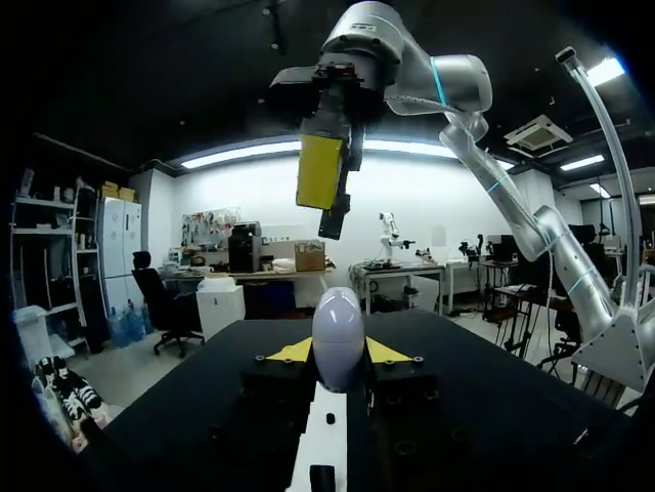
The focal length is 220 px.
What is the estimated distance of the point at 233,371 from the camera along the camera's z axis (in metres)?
0.340

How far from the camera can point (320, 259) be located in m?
2.517

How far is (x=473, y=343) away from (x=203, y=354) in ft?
2.068

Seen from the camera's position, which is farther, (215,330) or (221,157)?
(221,157)

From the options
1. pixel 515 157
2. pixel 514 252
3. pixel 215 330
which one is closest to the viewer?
pixel 215 330

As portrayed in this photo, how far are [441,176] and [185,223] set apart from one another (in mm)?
4467

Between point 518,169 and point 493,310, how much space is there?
121.23 inches

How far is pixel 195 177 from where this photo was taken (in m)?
2.979

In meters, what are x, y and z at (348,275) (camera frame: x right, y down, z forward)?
(0.083, 0.245, 3.107)

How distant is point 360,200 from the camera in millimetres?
3145

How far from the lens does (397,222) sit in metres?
3.162

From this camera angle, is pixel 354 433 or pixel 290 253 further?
pixel 290 253

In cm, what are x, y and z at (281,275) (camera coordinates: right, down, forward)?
(-71.1, 20.0, 246.4)

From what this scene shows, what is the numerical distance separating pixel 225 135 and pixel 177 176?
1408 millimetres

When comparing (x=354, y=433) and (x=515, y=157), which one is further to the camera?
(x=515, y=157)

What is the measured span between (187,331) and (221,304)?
784mm

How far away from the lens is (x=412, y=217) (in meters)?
3.181

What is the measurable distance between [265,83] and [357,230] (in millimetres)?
2550

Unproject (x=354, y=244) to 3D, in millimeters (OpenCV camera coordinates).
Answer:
(172, -197, 3115)

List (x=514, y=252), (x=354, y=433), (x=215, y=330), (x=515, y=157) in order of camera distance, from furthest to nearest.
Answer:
(x=515, y=157)
(x=514, y=252)
(x=215, y=330)
(x=354, y=433)

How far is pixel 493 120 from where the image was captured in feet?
8.521

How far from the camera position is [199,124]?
96.56 inches

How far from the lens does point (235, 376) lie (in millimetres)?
323
